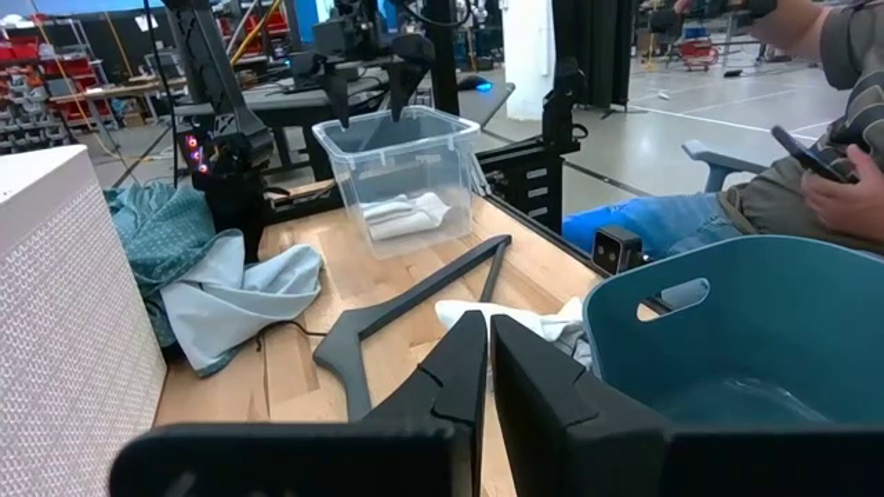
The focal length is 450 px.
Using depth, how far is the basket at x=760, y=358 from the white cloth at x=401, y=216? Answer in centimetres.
around 40.5 cm
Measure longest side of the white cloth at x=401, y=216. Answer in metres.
around 0.109 m
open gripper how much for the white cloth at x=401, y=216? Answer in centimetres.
around 5.2 cm
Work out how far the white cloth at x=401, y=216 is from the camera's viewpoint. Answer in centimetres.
around 58.1 cm
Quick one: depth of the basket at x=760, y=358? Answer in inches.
around 13.6 in
